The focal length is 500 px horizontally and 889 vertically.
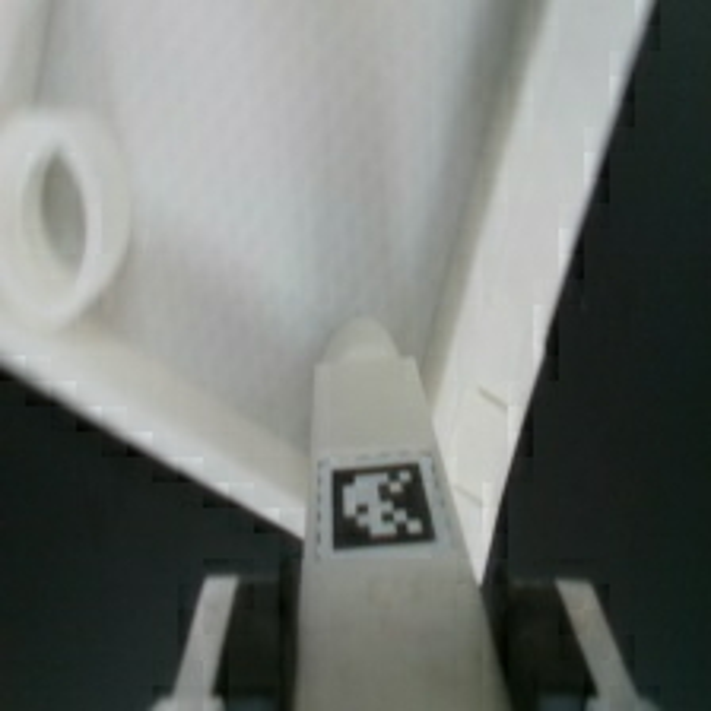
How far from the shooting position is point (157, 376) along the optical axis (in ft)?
0.57

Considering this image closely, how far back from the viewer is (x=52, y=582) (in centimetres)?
19.1

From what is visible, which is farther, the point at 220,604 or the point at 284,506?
the point at 284,506

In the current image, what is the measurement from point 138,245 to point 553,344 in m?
0.15

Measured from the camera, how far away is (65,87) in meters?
0.16

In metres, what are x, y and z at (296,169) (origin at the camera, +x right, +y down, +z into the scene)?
(-0.022, -0.034, 0.170)

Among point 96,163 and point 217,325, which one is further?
point 217,325

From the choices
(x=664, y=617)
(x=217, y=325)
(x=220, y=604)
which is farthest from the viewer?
(x=664, y=617)

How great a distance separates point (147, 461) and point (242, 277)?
5.4 cm

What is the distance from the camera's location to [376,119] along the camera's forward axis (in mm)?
169

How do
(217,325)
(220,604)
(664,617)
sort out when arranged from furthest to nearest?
(664,617), (217,325), (220,604)

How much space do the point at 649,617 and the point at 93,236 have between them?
0.22m

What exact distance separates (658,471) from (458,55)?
12.0 cm

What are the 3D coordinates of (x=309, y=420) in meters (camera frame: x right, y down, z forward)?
(-0.019, 0.015, 0.183)

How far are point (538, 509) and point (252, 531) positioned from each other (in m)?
0.11

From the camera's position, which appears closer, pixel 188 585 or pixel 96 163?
pixel 96 163

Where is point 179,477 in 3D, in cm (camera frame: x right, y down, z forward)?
(-6.7, 2.7, 18.7)

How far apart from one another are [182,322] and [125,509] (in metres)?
0.05

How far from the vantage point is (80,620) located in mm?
194

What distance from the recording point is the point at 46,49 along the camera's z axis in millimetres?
160

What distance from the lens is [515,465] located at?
19.2 cm

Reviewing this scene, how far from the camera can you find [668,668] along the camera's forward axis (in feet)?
0.69

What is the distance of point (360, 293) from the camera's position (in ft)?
0.58
